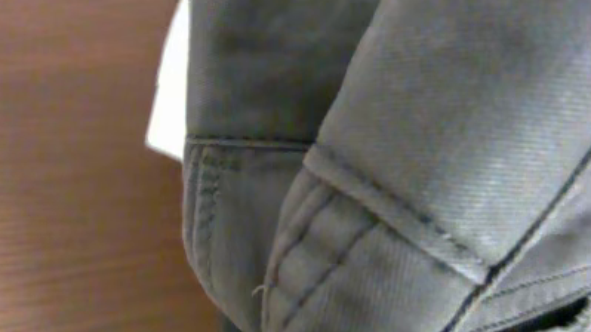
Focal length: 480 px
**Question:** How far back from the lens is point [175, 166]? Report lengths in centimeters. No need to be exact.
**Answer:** Along the camera's viewing axis, point [175, 166] is 19 centimetres out.

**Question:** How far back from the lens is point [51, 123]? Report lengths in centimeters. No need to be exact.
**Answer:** Along the camera's viewing axis, point [51, 123] is 18 centimetres out.

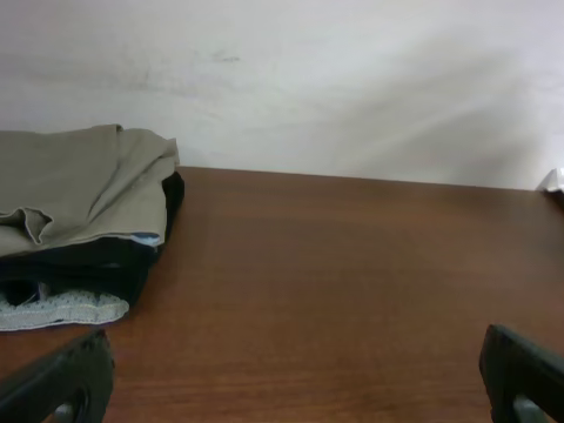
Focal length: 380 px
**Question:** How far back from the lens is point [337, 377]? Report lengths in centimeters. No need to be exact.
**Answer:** Along the camera's viewing axis, point [337, 377] is 30 centimetres out.

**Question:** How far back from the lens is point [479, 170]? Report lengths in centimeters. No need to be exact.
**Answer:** Along the camera's viewing axis, point [479, 170] is 67 centimetres out.

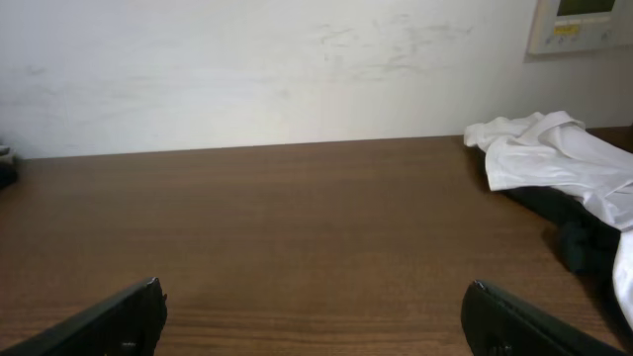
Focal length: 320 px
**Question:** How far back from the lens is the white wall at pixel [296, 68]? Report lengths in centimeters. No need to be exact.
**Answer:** Along the camera's viewing axis, the white wall at pixel [296, 68] is 57 centimetres out.

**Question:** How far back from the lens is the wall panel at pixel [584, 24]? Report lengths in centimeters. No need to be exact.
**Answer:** Along the camera's viewing axis, the wall panel at pixel [584, 24] is 51 centimetres out.

